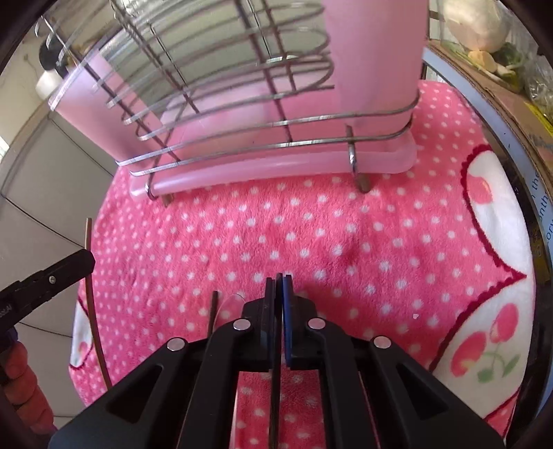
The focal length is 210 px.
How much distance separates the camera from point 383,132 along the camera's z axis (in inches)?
4.36

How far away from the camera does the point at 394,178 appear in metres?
0.14

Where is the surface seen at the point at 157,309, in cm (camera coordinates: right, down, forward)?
(-10.3, 7.0, 15.3)

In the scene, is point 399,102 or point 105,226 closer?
point 399,102

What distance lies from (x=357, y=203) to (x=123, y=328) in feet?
0.80

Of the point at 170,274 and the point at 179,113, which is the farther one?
the point at 179,113

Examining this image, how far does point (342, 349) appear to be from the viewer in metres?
0.06

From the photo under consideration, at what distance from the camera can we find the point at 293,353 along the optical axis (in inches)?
2.65

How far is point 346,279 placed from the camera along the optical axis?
12.6 cm

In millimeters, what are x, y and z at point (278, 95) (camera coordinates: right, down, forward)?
(0, -68, 95)

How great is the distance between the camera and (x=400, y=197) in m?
0.14

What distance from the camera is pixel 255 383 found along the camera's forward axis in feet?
0.37

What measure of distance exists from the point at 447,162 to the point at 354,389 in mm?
185

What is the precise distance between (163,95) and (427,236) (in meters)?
1.11

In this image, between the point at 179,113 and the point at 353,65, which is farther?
the point at 179,113

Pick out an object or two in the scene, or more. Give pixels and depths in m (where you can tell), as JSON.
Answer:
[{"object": "dark chopstick", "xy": [213, 311], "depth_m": 0.139}, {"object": "thin dark flat utensil", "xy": [274, 397], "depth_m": 0.104}, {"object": "clear plastic spoon", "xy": [230, 303]}]

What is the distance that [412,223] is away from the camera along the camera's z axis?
0.13 meters

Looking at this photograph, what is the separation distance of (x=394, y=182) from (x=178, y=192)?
0.662 feet
